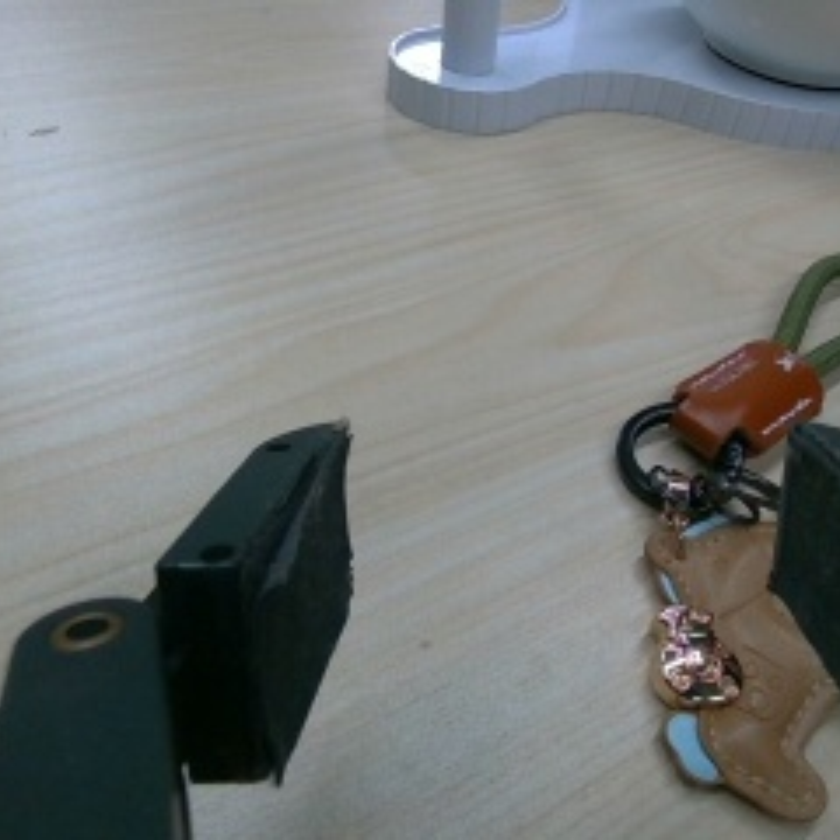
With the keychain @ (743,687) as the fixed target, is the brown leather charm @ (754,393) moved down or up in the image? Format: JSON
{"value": "down"}

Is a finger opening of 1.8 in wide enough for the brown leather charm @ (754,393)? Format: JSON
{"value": true}

